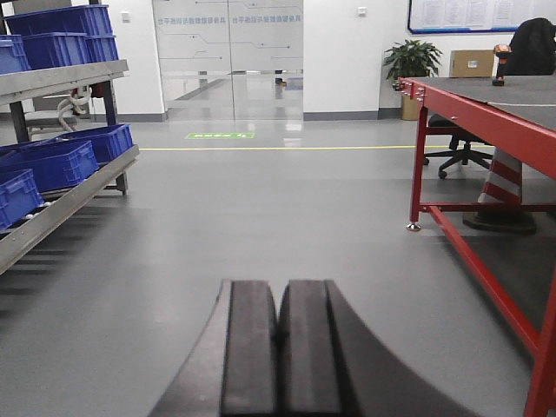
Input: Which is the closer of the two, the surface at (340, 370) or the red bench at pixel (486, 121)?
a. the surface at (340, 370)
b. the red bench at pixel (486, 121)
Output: a. the surface at (340, 370)
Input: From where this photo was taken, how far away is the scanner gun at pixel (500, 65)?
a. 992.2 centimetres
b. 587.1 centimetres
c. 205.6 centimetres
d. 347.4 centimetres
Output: c. 205.6 centimetres
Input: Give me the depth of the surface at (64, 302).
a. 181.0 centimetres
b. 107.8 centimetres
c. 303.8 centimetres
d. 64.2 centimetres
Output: a. 181.0 centimetres
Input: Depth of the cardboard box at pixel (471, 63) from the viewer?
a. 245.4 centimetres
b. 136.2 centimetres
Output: a. 245.4 centimetres
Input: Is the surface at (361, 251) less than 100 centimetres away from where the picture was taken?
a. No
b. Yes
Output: a. No
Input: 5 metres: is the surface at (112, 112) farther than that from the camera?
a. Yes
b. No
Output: b. No
